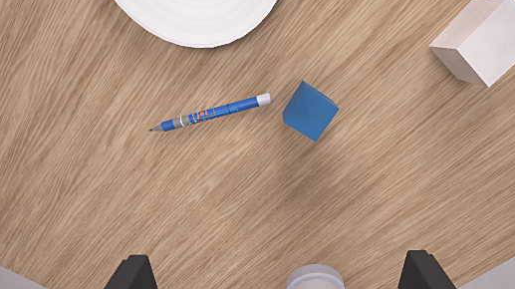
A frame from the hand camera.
1. Can you tell which is nearer the fingertips, the pen at column 213, row 113 or the block at column 309, row 111?
From the fingertips, the nearer of the pen at column 213, row 113 and the block at column 309, row 111 is the block.
2. How far does the arm still need to advance before the fingertips are even with the cube at column 486, row 39?
Along the gripper's pointing direction, the cube at column 486, row 39 lies ahead of the fingertips by 0.180 m.
3. Are my fingertips within 0.7 m of the spot at column 454, row 183?
Yes.
4. What's the lateral misalignment of the cube at column 486, row 39 relative to the jaws?
Measured sideways from the fingers, the position of the cube at column 486, row 39 is 0.175 m right.
5. Give the lateral move that would center the gripper on the spot at column 401, row 159.
The left/right gap between the gripper fingers and the spot at column 401, row 159 measures 0.152 m right.
6. The spot at column 401, row 159 — depth?
The camera depth at the spot at column 401, row 159 is 0.341 m.
7. up or down in the cam view to aim at the cube at column 486, row 39
Seen from the hand camera, aiming at the cube at column 486, row 39 calls for a shift up.
